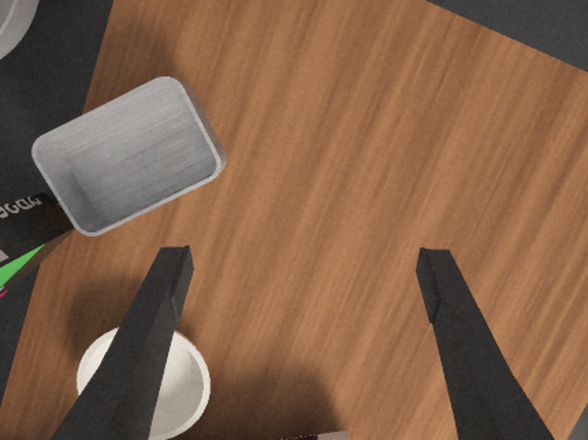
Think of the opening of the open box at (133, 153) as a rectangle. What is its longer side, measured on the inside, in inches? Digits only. 2.5
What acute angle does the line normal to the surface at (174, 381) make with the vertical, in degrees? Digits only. 0
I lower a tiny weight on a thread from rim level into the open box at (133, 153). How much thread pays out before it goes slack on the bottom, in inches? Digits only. 0.9
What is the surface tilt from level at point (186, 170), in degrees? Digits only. 0
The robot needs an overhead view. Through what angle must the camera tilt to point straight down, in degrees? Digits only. 12
